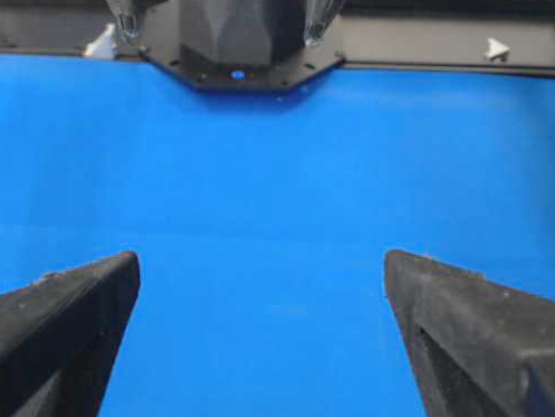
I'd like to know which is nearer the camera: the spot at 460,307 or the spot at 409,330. The spot at 460,307
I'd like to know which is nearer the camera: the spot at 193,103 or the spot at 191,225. The spot at 191,225
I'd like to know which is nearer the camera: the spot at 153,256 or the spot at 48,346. The spot at 48,346
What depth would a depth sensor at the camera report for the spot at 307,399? 446 mm
